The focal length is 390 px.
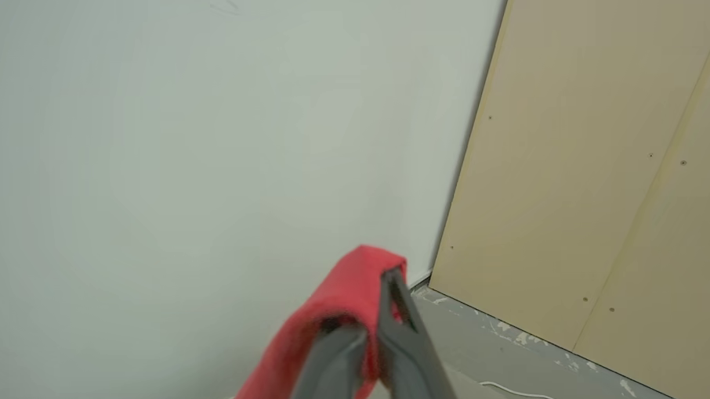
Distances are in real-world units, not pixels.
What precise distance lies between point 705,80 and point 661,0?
224mm

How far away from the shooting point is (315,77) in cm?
66.5

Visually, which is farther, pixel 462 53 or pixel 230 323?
pixel 462 53

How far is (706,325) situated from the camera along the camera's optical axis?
3.297 ft

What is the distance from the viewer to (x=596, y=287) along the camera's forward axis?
1131mm

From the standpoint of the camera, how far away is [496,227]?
4.095 feet

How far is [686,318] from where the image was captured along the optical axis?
1028 mm

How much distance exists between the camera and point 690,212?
97.0 centimetres

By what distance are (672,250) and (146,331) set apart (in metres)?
1.263

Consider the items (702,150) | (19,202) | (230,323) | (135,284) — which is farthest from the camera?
(702,150)

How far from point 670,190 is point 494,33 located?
25.90 inches

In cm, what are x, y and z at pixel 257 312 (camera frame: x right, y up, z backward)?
(-19.0, -22.1, -73.8)

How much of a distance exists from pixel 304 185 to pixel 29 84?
17.00 inches

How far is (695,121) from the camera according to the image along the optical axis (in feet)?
3.034

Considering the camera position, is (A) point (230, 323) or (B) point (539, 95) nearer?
(A) point (230, 323)

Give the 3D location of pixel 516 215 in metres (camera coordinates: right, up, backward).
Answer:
(0.509, -0.052, -1.204)

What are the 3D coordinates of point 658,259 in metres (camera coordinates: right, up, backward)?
(0.847, -0.167, -1.032)

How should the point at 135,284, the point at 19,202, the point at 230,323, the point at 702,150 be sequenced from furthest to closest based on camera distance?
the point at 702,150 > the point at 230,323 > the point at 135,284 > the point at 19,202

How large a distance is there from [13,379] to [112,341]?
0.372ft

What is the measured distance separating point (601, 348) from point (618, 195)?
500mm

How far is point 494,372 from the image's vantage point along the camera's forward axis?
1.097 m

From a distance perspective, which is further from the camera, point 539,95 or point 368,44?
point 539,95

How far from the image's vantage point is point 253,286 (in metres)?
0.710
